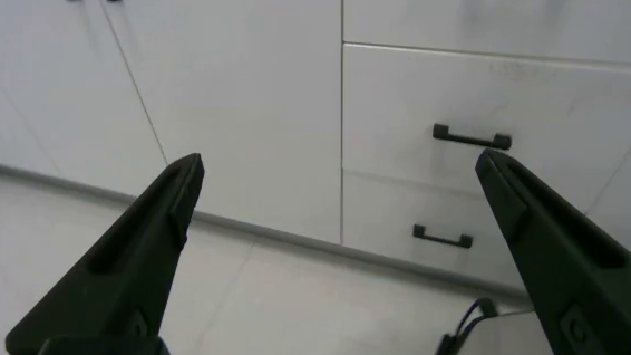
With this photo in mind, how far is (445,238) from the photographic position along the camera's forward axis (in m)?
0.62

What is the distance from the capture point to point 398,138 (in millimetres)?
526

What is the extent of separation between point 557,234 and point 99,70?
0.71m

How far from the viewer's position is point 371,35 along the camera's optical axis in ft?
1.47

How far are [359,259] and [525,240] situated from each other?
0.68 m

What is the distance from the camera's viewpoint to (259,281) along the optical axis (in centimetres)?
74.5

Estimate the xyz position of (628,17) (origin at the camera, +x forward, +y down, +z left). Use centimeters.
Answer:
(36.6, -16.1, -31.6)

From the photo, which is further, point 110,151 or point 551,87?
point 110,151

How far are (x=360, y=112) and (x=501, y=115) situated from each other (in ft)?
0.60

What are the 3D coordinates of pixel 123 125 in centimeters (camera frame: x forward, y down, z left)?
(68.8, -9.8, 36.3)

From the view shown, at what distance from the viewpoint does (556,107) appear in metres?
0.44

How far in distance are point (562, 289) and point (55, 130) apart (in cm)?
91.9

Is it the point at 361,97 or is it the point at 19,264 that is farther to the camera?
the point at 19,264

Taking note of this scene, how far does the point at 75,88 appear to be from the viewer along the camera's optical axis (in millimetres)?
666

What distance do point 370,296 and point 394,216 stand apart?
193mm

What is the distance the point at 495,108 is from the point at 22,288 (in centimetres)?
95.6

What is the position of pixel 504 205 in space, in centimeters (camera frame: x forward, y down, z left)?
(11.1, 0.9, -5.8)

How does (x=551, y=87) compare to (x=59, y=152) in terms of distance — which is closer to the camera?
(x=551, y=87)

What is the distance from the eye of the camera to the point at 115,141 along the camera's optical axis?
0.72 m

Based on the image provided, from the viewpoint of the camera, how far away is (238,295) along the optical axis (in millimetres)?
728

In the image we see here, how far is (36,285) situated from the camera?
76.6cm
